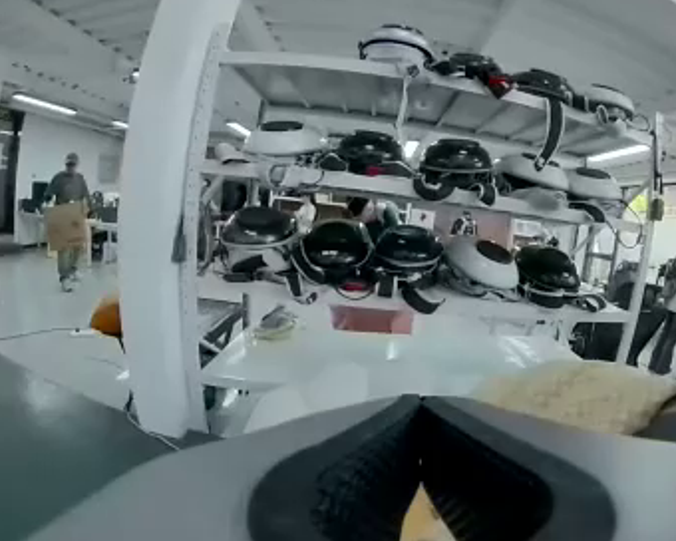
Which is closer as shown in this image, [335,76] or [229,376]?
[335,76]

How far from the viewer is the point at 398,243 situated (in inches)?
46.34

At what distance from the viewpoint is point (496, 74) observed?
2.668 ft

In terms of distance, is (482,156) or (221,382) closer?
(482,156)

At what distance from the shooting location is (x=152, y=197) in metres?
1.002

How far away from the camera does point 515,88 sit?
2.944ft

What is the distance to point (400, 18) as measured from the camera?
179.3cm

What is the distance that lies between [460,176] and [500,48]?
1.820 meters

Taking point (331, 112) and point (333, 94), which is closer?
point (333, 94)

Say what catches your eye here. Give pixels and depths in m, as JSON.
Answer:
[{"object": "white pillar", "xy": [173, 187], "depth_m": 1.043}, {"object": "cloth", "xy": [581, 392], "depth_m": 0.120}]

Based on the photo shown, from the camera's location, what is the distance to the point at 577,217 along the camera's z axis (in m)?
0.896

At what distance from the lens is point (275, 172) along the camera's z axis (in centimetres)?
97.6

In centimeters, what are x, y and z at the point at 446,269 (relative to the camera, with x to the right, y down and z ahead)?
(46.0, -0.2, 122.6)

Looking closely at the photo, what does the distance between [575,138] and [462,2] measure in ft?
4.182

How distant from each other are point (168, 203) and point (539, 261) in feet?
4.977

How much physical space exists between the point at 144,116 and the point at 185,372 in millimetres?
994

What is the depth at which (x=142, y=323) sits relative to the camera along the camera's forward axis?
1096mm

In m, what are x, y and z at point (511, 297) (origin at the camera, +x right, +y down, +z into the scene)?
(0.684, 0.116, 1.061)
